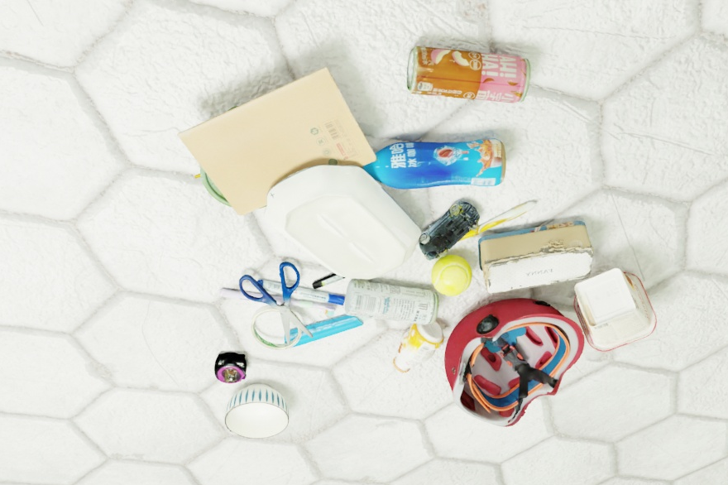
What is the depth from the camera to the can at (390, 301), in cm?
123.4
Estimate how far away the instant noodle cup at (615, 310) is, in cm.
121.7
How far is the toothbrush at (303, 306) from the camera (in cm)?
124.1
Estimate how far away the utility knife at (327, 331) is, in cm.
129.3
